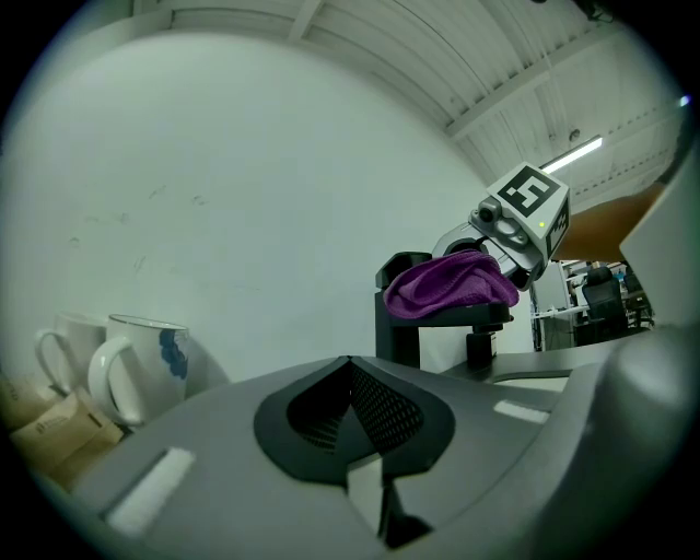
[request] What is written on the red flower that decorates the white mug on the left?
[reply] The flower on the white mug is blue rather than red, and no writing is visible on it.
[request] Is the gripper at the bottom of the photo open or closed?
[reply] It appears to be closed.
[request] Seen from the camera, which is farther off, the spot at pixel (356, 195) or the spot at pixel (275, 329)?
[reply] spot at pixel (356, 195)
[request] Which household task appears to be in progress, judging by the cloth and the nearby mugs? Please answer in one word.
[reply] Cleaning
